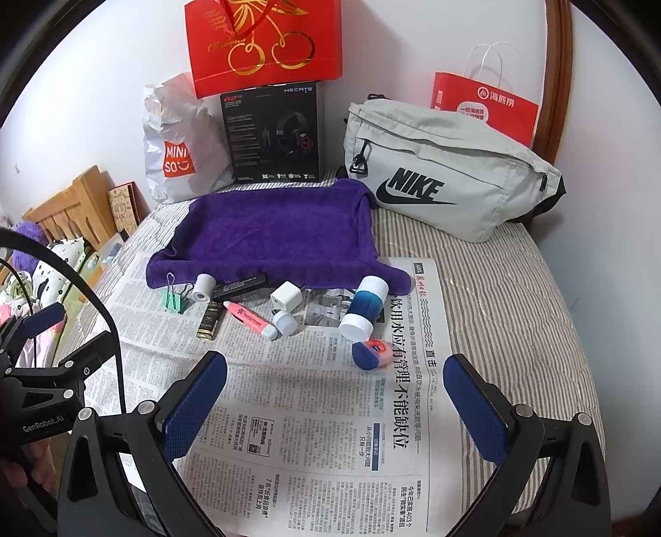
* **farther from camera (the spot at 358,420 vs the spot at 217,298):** spot at 217,298
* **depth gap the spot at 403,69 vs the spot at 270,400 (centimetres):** 17.1
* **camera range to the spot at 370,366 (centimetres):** 24.3
